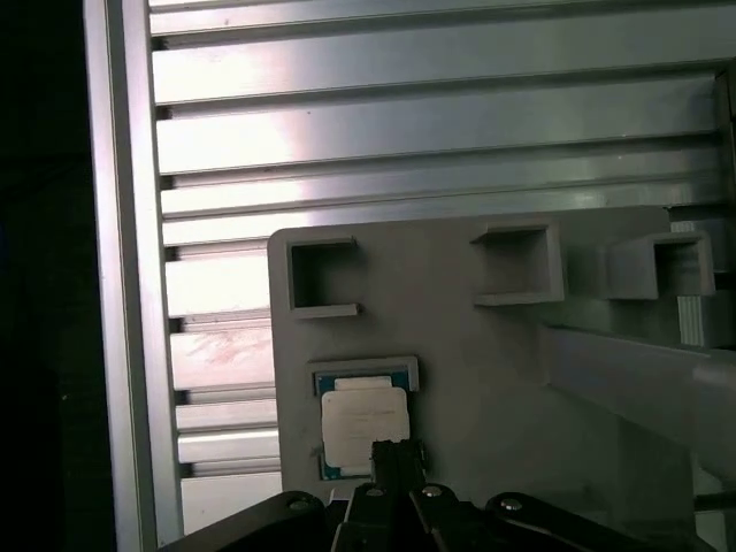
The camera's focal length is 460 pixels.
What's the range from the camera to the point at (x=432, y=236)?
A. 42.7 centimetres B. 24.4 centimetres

B

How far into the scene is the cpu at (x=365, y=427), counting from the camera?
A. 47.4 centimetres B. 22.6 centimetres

B

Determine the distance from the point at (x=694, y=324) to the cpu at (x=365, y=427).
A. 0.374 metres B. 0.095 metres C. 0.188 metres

C

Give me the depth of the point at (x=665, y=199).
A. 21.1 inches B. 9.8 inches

B

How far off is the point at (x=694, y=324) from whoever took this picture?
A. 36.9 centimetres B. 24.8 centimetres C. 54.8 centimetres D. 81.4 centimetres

B

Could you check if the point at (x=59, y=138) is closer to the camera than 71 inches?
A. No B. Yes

B

